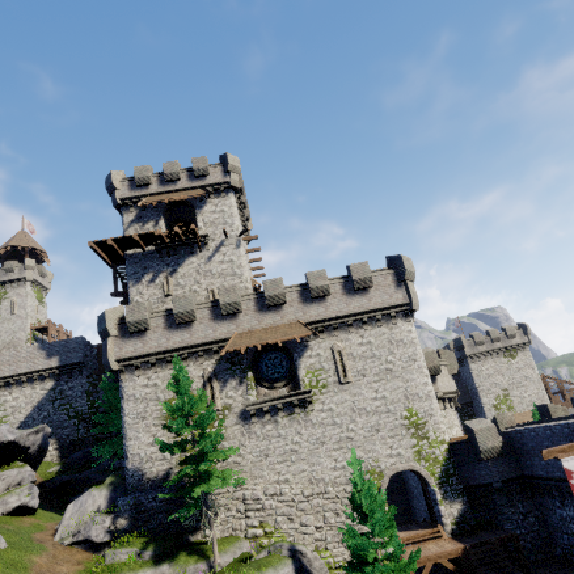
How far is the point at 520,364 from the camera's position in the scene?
5811 centimetres

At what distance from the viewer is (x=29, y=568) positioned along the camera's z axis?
19154mm

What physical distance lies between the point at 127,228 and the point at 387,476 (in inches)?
1137

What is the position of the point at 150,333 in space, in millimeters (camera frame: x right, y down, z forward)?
(-8792, 3162, 27796)

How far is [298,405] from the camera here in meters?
25.8

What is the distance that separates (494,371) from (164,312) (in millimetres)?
49383

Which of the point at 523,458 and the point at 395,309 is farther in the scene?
the point at 395,309

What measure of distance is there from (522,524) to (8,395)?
43.2 meters

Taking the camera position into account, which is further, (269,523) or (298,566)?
(269,523)

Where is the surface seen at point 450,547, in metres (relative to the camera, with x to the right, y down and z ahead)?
(8.65, 13.81, 20.68)

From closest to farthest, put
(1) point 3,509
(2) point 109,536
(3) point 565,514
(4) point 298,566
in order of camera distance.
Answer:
1. (4) point 298,566
2. (3) point 565,514
3. (2) point 109,536
4. (1) point 3,509

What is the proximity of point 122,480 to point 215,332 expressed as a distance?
10.4 meters

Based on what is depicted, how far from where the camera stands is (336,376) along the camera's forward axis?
87.4 feet

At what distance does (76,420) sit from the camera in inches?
1539

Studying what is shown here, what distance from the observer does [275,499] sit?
23.5 m

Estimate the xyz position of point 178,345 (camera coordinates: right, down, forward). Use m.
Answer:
(-6.88, 3.89, 27.42)

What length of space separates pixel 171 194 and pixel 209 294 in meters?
10.0

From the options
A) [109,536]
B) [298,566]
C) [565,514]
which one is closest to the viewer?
[298,566]

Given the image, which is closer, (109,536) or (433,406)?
(109,536)

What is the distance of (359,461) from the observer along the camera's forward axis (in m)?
17.8

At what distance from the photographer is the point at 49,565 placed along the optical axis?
20.0 meters

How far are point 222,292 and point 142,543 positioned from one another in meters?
14.8

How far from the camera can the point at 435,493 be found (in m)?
23.5
